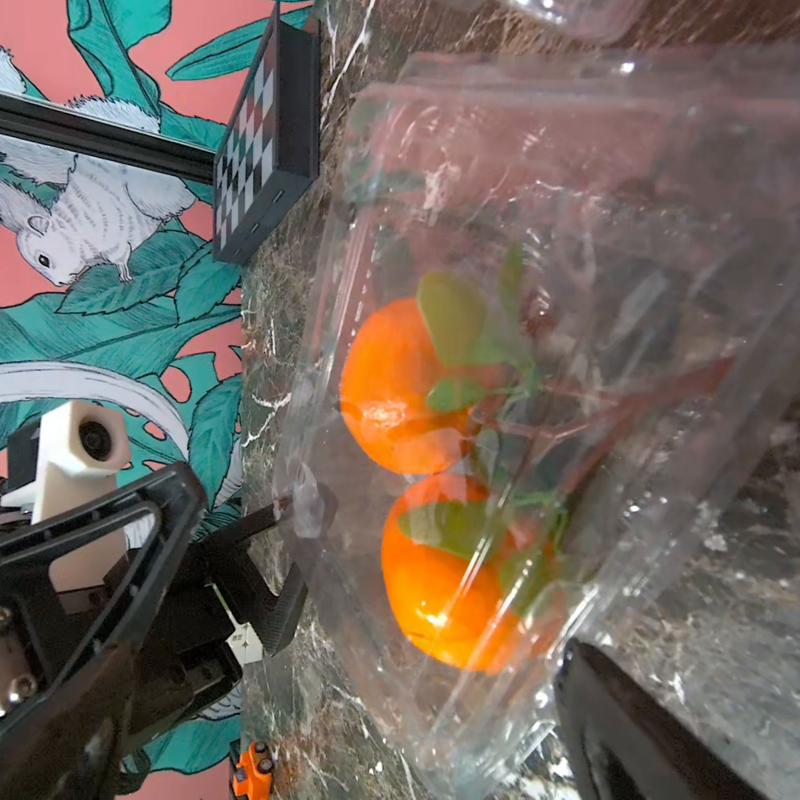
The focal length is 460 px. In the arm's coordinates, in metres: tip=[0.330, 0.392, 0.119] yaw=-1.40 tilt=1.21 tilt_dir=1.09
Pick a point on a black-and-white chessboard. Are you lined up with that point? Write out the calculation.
Black-and-white chessboard: pixel (266, 159)
Spot straight below the gripper: (650, 608)
Offset right in the image: about -0.256 m
Offset up in the image: about 0.280 m
Image right, in the arm's axes = (cos(yaw), sin(yaw)) = (cos(-1.40), sin(-1.40)) = (0.170, -0.985)
Image up, in the arm's axes = (-sin(yaw), cos(yaw)) = (0.985, 0.170)
Move = offset right * image right + offset up * image up = -0.256 * (0.170, -0.985) + 0.280 * (0.985, 0.170) = (0.232, 0.300) m
Goal = tip + move = (0.330, 0.392) + (0.232, 0.300) = (0.562, 0.692) m
Distance to move = sqrt(0.232^2 + 0.300^2) = 0.379 m
Lined up (within 0.02 m)? 0.379 >= 0.02, so no
